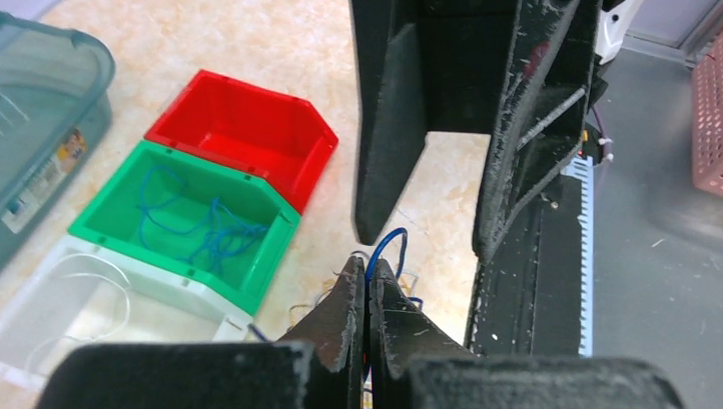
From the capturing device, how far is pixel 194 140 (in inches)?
21.31

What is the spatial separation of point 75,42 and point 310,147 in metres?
0.310

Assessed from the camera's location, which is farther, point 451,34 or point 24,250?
point 24,250

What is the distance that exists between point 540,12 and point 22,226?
1.709 feet

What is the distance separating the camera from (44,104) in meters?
0.571

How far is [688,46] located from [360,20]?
2.772 ft

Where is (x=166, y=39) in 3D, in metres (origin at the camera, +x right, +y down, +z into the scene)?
(-0.294, -0.249, 0.658)

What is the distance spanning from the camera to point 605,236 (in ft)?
1.746

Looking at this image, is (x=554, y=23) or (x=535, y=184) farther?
(x=535, y=184)

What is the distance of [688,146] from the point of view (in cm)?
62.9

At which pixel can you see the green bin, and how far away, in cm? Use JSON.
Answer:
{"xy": [187, 224], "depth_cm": 49.2}

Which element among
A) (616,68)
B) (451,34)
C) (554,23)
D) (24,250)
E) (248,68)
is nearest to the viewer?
(554,23)

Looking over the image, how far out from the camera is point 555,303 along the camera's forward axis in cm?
47.5

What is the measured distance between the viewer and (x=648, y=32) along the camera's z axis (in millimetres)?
749

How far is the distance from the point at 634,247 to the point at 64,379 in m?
0.614

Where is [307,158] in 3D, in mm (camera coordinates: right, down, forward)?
(-62, -53, 501)

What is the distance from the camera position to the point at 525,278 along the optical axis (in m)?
0.491

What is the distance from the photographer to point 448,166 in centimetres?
57.3

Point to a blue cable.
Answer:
(375, 259)
